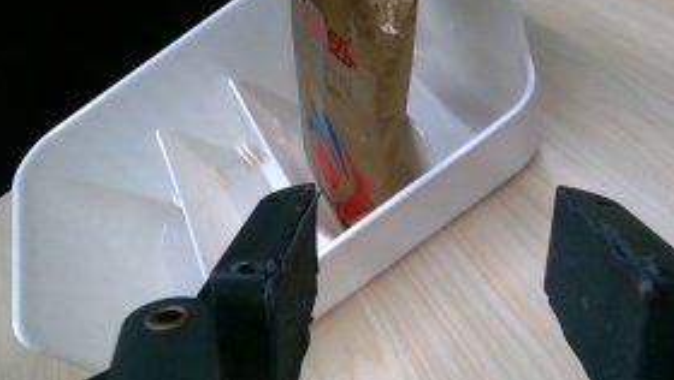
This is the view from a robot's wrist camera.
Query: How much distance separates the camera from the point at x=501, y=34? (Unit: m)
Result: 0.234
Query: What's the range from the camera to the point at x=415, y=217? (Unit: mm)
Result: 227
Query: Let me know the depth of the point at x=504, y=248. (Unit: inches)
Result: 9.2
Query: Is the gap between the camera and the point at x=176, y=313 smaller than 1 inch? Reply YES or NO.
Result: NO
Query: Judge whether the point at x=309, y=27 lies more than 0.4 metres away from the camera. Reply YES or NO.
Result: NO
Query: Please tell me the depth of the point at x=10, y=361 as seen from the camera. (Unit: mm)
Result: 349
